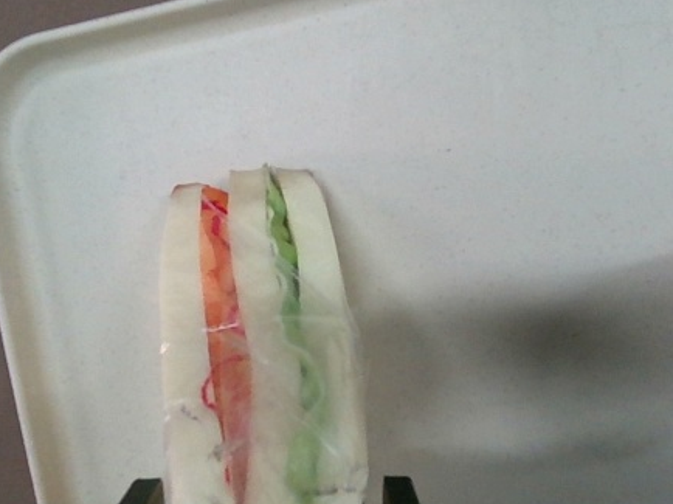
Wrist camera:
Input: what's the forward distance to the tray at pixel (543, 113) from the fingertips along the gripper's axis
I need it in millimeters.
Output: about 35 millimeters
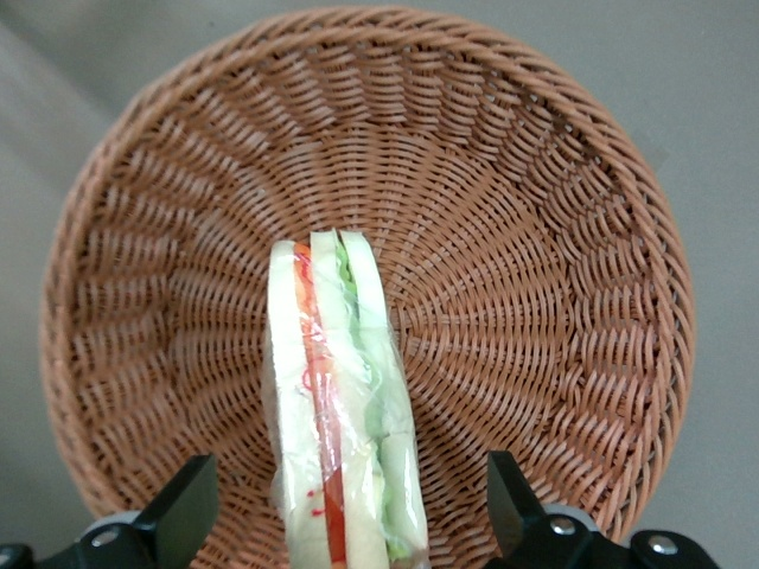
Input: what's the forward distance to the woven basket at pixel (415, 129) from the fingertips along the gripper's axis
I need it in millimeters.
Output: about 103 millimeters
